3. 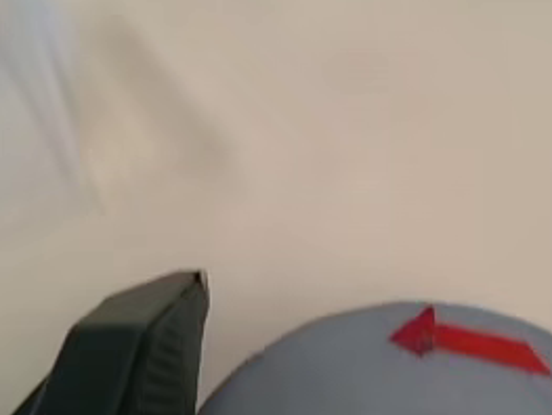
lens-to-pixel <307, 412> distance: 0.075 m
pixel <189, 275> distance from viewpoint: 0.089 m
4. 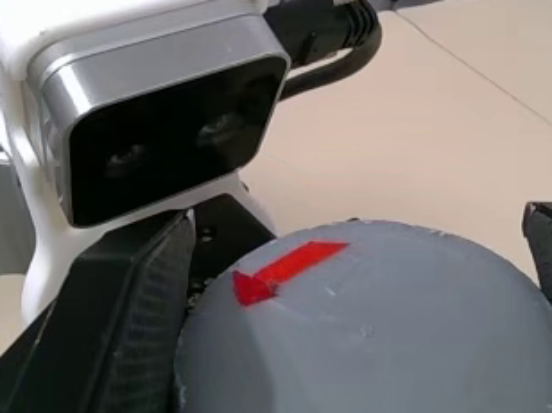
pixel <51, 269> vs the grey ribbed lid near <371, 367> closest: The grey ribbed lid near <371, 367>
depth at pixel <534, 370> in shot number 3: 0.078 m
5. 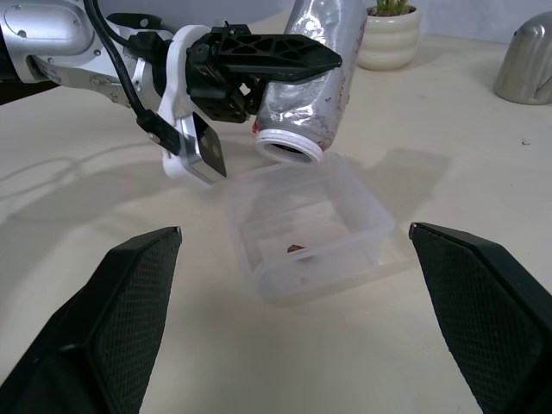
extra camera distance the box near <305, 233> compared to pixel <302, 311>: 0.056 m
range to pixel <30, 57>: 0.244 m
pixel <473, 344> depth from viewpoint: 0.072 m
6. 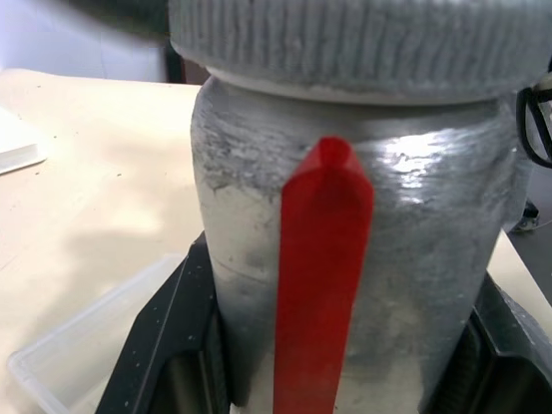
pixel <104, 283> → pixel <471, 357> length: 0.259 m
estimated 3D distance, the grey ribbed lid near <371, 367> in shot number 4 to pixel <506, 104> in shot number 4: 0.434 m
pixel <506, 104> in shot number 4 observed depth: 0.477 m
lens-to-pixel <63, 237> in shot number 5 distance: 0.305 m
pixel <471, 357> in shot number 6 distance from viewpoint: 0.059 m
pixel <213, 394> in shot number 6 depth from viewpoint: 0.063 m
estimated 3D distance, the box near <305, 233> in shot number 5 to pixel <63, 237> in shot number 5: 0.217 m
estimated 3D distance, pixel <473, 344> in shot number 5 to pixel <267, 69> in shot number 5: 0.176 m
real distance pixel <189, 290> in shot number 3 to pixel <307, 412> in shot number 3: 0.018 m
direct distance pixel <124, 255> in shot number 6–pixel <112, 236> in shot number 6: 0.027 m
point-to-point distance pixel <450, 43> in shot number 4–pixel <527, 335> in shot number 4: 0.535 m
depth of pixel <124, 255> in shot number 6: 0.298 m
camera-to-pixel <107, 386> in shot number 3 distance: 0.067 m
